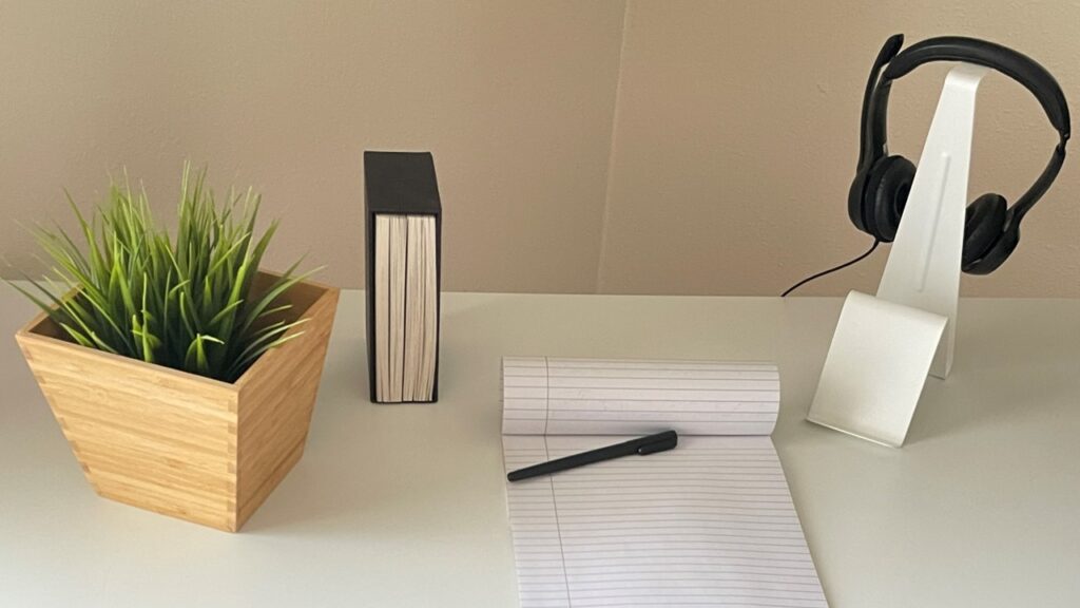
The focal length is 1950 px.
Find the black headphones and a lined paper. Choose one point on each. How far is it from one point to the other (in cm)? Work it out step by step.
Black headphones: at (900, 172), depth ≈ 154.9 cm
Lined paper: at (638, 396), depth ≈ 147.1 cm
Offset in the image plane ≈ 27.4 cm
Depth offset = 154.9 − 147.1 = 7.8 cm
Straight-line distance = √(offset in the image plane² + depth offset²) = √(27.4² + 7.8²) = 28.5 cm
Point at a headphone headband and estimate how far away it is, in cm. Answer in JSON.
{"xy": [966, 55], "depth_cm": 147.9}
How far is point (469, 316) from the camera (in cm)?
162.6
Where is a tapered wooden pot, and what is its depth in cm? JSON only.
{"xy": [186, 418], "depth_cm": 130.6}
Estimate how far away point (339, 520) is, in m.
1.380
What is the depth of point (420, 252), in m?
1.434
